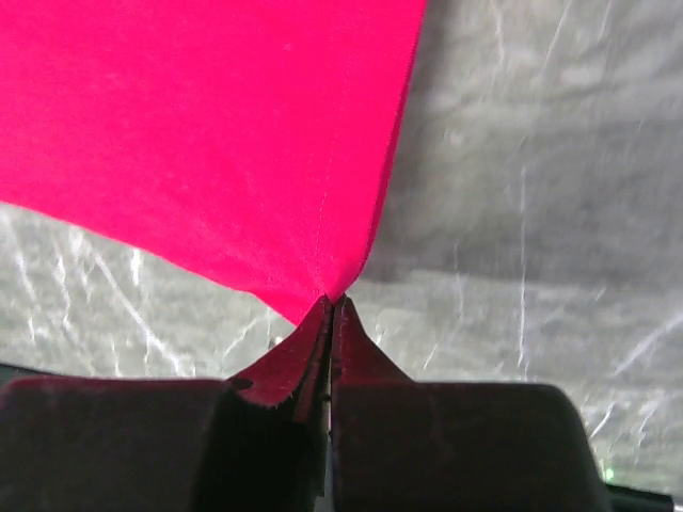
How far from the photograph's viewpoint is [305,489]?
2.81 inches

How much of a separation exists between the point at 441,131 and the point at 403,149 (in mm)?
13

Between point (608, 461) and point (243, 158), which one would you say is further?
point (608, 461)

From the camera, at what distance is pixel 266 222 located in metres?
0.169

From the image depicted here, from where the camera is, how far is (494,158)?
0.129 meters

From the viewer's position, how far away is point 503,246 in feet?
0.478

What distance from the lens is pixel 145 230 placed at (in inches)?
7.52

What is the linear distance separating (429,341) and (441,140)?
0.091m

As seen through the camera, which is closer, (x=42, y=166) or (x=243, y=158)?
(x=243, y=158)

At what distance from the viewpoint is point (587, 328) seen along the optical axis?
0.509 ft

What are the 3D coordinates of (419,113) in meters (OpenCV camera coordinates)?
(0.021, -0.043, 0.127)

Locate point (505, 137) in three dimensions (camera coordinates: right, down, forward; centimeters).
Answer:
(4.6, -3.5, 12.4)

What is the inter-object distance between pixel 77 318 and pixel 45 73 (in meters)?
0.165

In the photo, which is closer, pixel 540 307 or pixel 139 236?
pixel 540 307

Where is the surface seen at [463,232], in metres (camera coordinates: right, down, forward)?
(0.040, -0.008, 0.147)

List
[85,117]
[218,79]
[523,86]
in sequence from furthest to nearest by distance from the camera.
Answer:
[85,117], [218,79], [523,86]

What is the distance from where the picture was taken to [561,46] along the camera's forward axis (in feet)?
0.351

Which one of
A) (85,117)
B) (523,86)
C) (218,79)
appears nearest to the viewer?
(523,86)

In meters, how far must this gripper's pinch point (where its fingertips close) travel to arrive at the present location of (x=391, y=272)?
0.030

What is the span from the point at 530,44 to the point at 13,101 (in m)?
0.188

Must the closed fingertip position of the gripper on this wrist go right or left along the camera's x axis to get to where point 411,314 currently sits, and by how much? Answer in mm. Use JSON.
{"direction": "right", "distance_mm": 31}

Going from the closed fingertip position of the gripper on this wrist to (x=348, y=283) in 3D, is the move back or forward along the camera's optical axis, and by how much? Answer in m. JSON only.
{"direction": "forward", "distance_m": 0.020}

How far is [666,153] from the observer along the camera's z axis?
0.114 metres

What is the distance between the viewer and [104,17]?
0.438 ft

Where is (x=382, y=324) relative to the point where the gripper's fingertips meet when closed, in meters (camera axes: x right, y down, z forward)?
(0.020, 0.013, 0.036)

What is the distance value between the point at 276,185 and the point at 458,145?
67 mm

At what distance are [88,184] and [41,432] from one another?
0.183m
